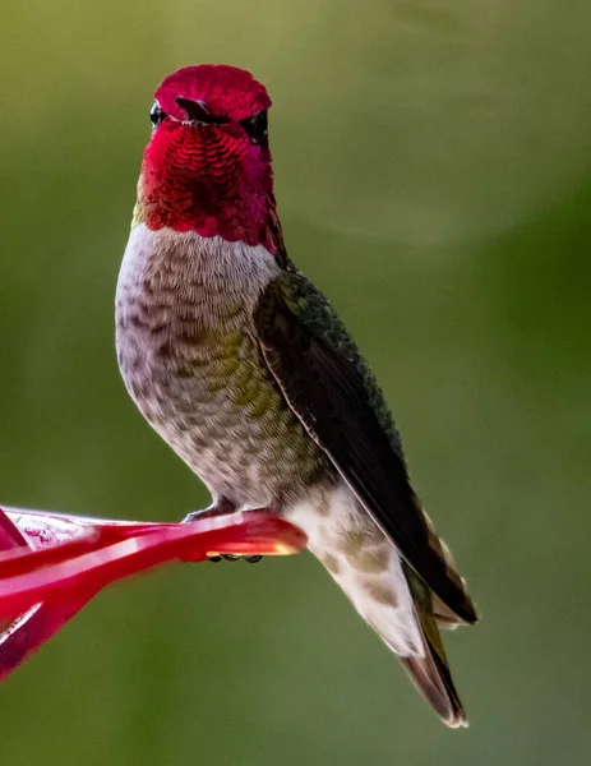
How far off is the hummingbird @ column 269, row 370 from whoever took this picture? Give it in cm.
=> ~19.8 centimetres
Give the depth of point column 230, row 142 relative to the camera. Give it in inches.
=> ~7.4 inches
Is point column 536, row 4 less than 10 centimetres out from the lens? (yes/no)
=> No
